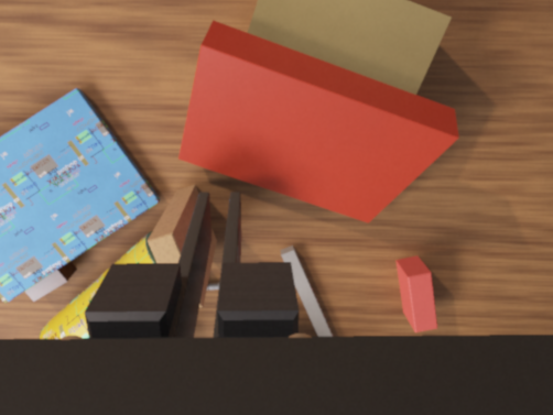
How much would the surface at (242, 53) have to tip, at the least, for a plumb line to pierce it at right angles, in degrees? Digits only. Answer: 52
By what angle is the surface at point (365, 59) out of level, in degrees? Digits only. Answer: 0
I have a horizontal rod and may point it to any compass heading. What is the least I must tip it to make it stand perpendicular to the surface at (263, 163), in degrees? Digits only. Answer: 53
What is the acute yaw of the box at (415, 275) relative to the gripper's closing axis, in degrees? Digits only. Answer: 78
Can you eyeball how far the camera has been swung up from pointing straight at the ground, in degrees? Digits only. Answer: 21
